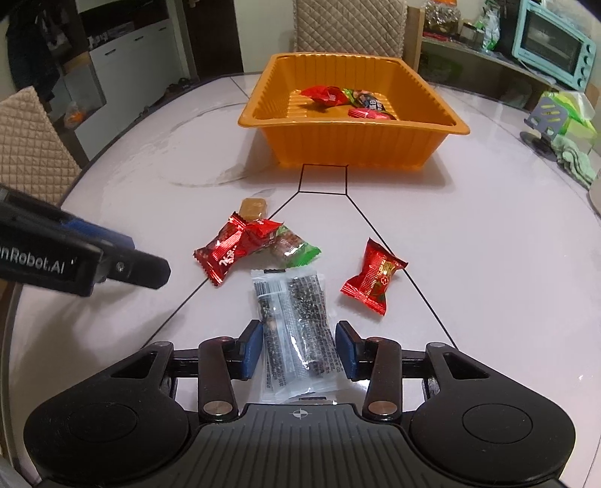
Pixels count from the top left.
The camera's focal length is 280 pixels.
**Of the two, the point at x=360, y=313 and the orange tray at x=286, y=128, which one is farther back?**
That would be the orange tray at x=286, y=128.

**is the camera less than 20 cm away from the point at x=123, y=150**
nope

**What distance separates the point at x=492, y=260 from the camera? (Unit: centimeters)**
That's 20.7 cm.

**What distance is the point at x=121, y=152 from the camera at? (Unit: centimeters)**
About 34.9 cm.

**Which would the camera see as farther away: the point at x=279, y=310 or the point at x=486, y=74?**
Looks like the point at x=486, y=74.

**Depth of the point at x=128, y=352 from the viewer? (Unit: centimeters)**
That's 17.6 cm.

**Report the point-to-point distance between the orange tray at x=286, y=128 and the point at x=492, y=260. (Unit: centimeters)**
The distance is about 21.9 cm.

